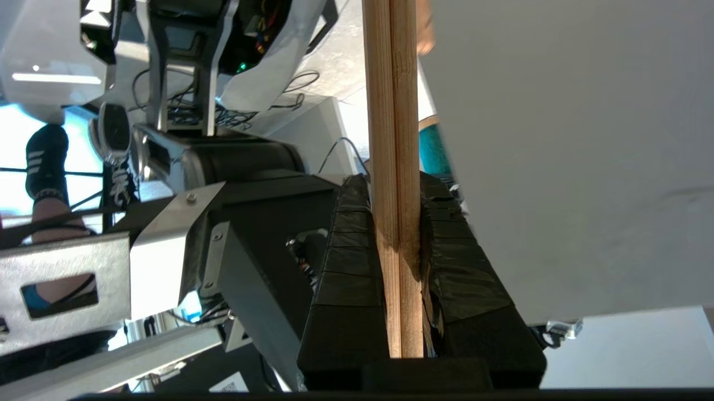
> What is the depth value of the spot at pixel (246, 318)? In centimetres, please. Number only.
41
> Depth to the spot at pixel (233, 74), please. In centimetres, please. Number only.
80
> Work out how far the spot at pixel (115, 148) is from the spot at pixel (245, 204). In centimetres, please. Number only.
14
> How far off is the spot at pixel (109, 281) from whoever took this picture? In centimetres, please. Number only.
36
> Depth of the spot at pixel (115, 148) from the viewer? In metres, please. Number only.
0.36
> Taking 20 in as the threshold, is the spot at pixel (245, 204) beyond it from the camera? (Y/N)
N
